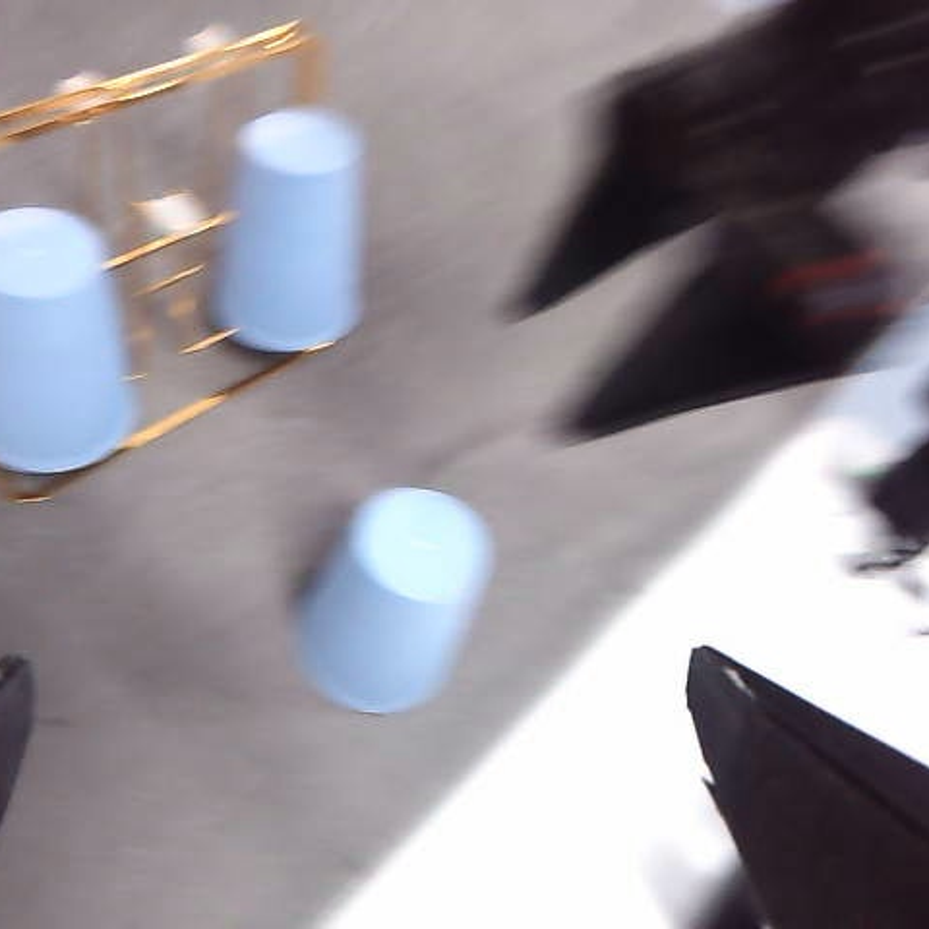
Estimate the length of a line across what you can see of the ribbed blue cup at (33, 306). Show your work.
Actual size ≈ 12.6 cm
Opposite edges: (17, 210), (61, 471)
Size in pixels = √((61 - 17)² + (471 - 210)²) = 265 px
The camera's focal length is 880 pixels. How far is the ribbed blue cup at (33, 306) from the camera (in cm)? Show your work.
Distance = focal length · actual size / size in pixels = 880 · 12.6 / 265 = 41.8 cm
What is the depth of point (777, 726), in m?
0.097
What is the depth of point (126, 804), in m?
0.408
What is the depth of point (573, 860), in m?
0.430
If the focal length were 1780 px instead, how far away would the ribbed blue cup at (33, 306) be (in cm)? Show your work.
Distance = focal length · actual size / size in pixels = 1780 · 12.6 / 265 = 84.6 cm
